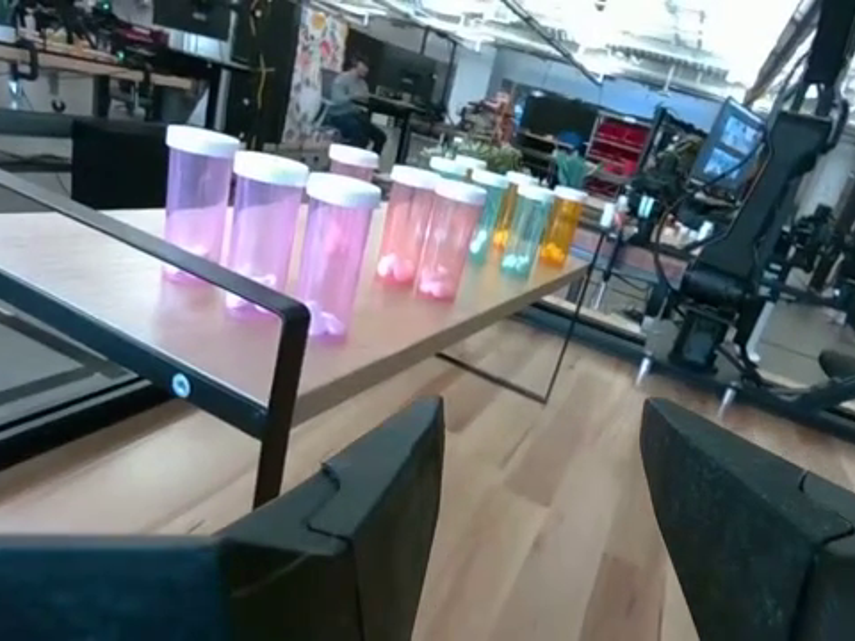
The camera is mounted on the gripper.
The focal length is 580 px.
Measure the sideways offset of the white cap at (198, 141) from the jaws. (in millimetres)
131 millimetres left
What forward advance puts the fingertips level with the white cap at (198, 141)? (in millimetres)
143 millimetres
